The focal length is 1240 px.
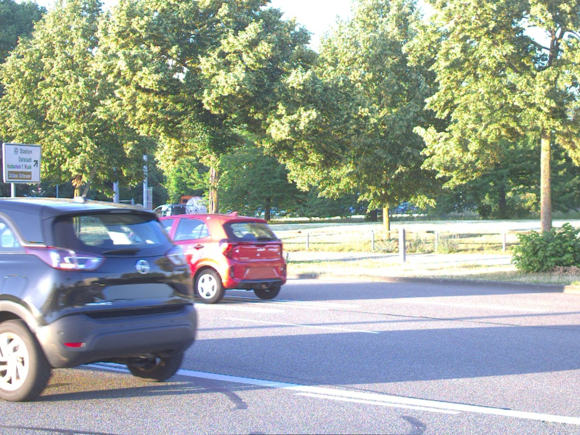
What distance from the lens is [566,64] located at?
2581 centimetres

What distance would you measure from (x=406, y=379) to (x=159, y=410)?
2.68 metres

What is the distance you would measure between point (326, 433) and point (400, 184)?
3085 centimetres

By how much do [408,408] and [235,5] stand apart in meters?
24.3

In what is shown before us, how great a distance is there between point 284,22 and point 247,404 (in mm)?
25045

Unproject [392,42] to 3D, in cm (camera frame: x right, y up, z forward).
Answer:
(318, 536, 3829)

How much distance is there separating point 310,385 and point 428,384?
105cm

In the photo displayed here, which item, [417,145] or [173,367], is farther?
[417,145]

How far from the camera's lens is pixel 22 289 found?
31.3 feet

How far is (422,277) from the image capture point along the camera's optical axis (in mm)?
26576

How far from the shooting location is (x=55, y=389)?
9.37m

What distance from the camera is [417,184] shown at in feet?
133

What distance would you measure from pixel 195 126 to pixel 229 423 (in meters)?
26.7

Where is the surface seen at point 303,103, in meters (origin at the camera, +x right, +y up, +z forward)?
(0.34, 2.95, 32.43)

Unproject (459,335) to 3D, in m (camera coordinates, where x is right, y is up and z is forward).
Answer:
(2.08, -1.44, 15.23)

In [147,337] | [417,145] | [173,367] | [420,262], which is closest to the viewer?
[147,337]

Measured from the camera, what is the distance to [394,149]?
37692 mm

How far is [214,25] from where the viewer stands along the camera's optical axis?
3343cm

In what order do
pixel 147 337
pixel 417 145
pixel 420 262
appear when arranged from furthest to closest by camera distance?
pixel 417 145
pixel 420 262
pixel 147 337

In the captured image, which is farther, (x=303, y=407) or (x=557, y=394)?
(x=557, y=394)

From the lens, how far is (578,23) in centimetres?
2487

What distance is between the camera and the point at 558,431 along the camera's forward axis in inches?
337

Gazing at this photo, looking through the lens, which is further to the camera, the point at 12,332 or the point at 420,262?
the point at 420,262
